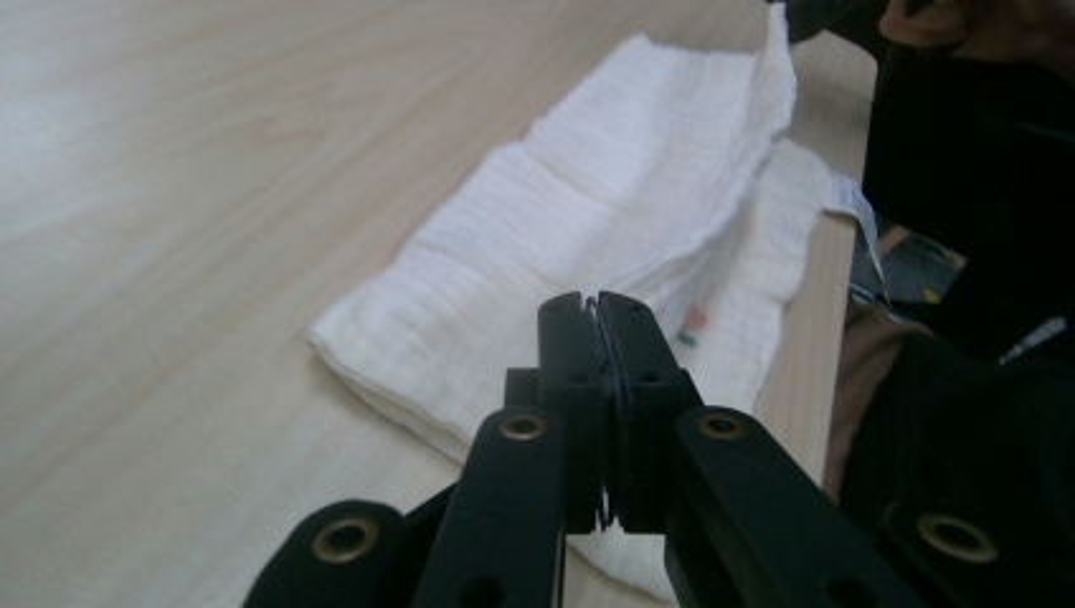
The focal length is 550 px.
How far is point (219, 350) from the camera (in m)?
0.165
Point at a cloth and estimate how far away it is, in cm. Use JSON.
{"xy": [650, 201], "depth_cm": 25.6}
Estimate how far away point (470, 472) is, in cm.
6.3
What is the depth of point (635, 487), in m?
0.078
